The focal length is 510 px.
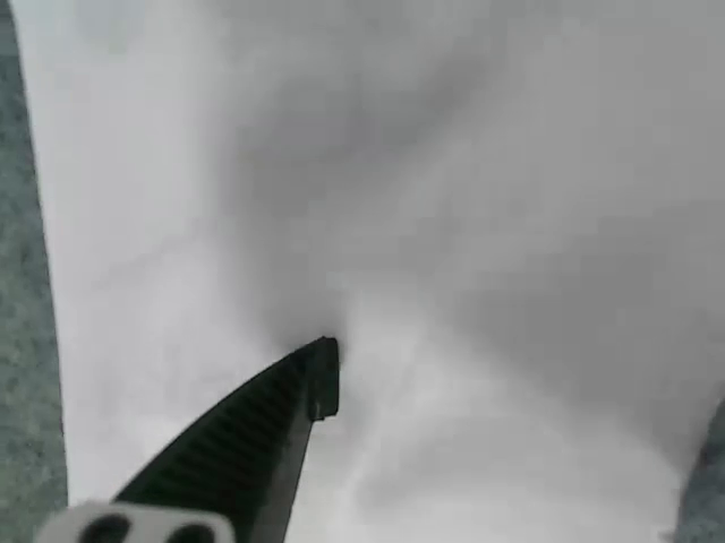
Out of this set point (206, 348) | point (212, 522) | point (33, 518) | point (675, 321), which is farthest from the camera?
point (33, 518)

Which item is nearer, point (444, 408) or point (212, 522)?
point (212, 522)

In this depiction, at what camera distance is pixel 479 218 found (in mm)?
119

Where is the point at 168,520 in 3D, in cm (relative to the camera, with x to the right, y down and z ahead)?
(-2.8, 3.5, 7.1)

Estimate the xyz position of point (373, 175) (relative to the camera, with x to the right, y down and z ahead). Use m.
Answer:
(0.000, -0.023, 0.121)

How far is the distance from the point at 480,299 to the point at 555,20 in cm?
6.2

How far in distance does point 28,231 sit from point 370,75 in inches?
4.04

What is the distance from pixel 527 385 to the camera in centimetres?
12.9

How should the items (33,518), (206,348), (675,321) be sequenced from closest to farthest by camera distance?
(675,321) → (206,348) → (33,518)

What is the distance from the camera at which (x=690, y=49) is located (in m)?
0.100

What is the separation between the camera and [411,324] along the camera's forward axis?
0.427 ft

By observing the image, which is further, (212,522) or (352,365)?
(352,365)

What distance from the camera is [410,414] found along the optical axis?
13.8cm

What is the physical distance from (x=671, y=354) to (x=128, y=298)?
0.140m

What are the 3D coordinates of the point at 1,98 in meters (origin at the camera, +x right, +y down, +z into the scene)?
(-0.095, -0.044, 0.130)

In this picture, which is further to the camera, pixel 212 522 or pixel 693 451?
pixel 693 451

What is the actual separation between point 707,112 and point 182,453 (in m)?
0.119

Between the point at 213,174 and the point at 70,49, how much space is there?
45 millimetres

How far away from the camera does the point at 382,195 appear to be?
12.2cm

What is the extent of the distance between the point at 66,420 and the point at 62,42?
0.110 meters

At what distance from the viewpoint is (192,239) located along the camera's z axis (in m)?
0.134

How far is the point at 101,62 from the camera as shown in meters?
0.124

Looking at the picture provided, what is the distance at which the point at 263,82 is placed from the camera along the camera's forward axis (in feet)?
0.386
